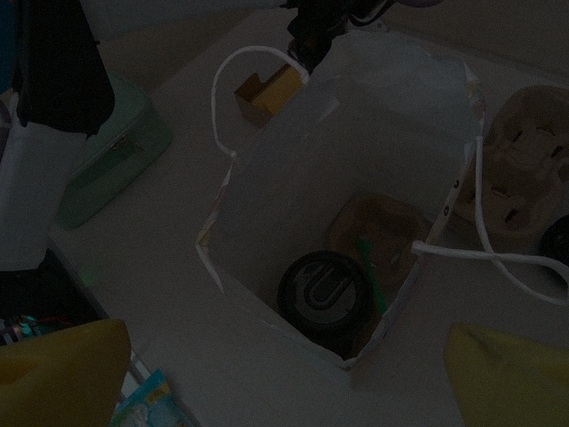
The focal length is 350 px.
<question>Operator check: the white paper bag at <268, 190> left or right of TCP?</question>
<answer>left</answer>
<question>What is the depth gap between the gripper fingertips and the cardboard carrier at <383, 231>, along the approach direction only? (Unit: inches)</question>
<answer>13.0</answer>
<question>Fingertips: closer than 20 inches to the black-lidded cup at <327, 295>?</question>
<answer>Yes.</answer>
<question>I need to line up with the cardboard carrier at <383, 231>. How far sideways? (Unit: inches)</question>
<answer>5.0 right</answer>
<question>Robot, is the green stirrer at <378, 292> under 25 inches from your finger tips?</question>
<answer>Yes.</answer>
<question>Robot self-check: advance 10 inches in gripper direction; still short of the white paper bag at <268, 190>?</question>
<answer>No.</answer>
